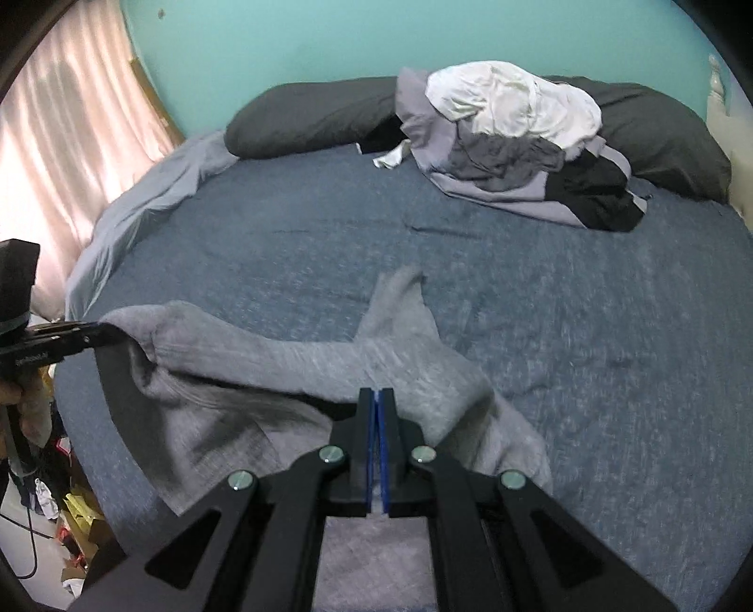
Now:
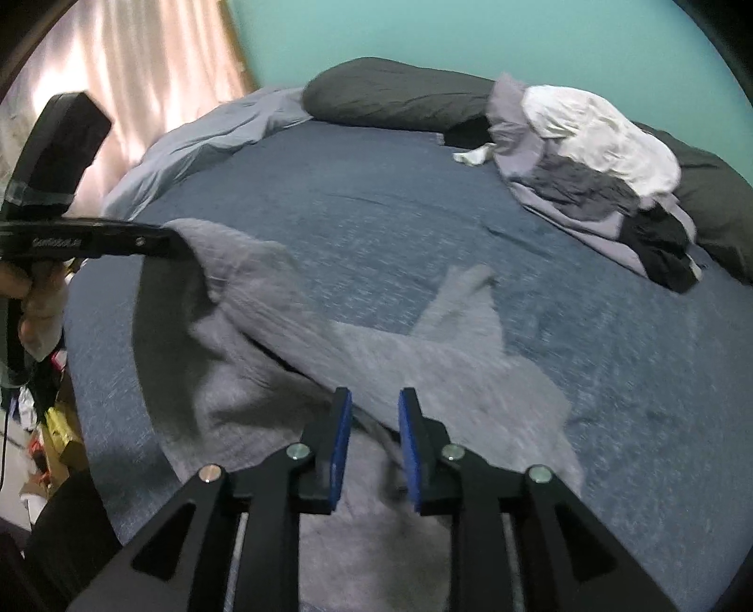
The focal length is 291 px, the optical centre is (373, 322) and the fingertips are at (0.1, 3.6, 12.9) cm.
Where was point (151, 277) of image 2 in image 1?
[104, 362]
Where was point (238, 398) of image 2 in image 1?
[201, 428]
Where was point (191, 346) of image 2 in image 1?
[154, 405]
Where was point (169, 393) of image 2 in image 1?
[152, 450]
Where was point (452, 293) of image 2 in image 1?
[383, 301]
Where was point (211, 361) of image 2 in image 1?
[172, 410]
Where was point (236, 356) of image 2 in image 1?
[189, 394]
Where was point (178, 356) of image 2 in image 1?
[148, 417]
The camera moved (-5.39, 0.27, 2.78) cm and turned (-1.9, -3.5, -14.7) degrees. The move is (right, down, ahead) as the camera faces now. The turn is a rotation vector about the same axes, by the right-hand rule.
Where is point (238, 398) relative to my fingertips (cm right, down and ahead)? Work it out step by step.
In image 1: (201, 428)
Lens distortion: too large to triangulate
Depth by eye ≈ 17.1 cm
Right of the camera ≈ -8.9 cm
Down from the camera ≈ 5.0 cm
From the fingertips = (right, down, depth) - fingertips = (-8.9, 5.0, 17.1) - (0.1, 3.6, 12.9) = (-9.0, 1.4, 4.2) cm
If I closed now, would that point be between the fingertips? no
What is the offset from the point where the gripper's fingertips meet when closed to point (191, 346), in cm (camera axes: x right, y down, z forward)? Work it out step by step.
In image 1: (154, 405)
Lens distortion: too large to triangulate
Depth by eye ≈ 17.9 cm
Right of the camera ≈ -13.1 cm
Down from the camera ≈ 1.7 cm
From the fingertips = (right, down, depth) - fingertips = (-13.1, 1.7, 17.9) - (0.1, 3.6, 12.9) = (-13.2, -1.9, 5.0) cm
If I closed now, would that point be between the fingertips? no
